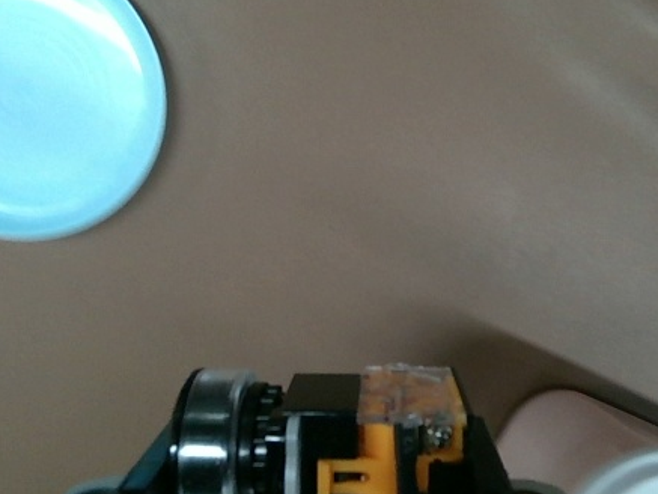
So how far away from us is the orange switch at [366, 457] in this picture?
~12.5cm

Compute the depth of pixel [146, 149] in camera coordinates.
~38.9cm

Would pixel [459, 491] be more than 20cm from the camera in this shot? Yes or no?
no

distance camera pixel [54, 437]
~44.3cm

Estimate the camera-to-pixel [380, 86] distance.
~40.9cm

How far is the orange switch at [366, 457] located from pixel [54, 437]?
~39.3cm

